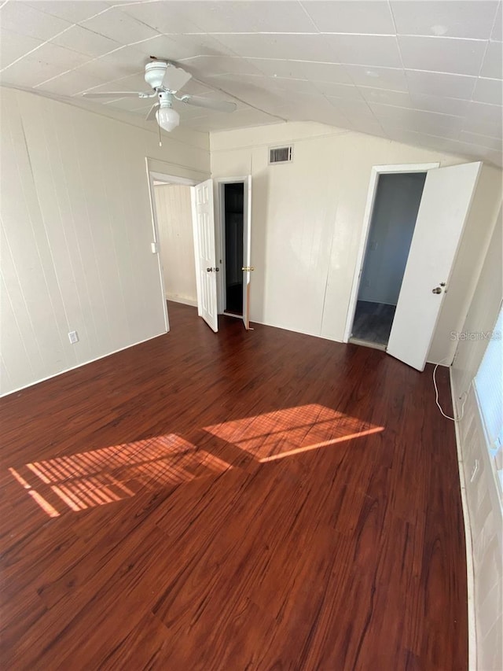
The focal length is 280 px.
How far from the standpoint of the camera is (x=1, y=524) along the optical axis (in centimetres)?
158

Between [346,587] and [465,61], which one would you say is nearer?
[465,61]

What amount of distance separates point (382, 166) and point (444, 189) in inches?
28.5

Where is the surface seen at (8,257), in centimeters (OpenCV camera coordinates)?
(-216, -69, 250)

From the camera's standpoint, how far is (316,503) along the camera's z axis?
1727 mm

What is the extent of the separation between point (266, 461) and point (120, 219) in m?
3.05

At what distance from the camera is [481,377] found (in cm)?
204

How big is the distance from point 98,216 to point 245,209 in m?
1.85

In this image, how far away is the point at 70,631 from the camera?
1177 mm

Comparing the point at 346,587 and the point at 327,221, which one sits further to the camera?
the point at 327,221

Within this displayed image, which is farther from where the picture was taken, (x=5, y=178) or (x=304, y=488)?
(x=5, y=178)

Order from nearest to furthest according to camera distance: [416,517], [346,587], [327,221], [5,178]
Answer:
[346,587] < [416,517] < [5,178] < [327,221]

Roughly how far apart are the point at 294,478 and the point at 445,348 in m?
2.59

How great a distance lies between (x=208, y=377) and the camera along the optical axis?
120 inches

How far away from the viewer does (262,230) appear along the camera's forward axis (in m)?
4.12

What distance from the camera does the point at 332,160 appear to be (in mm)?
3367

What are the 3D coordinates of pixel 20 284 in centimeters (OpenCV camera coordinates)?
(-214, -47, 262)

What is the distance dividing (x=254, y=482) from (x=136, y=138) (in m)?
3.74

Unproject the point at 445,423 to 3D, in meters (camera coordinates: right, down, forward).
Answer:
(1.67, 0.76, 2.44)

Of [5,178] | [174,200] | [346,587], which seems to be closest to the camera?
[346,587]

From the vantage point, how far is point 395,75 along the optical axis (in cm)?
137

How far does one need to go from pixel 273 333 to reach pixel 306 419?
1.95 metres

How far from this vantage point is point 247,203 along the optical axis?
12.3ft
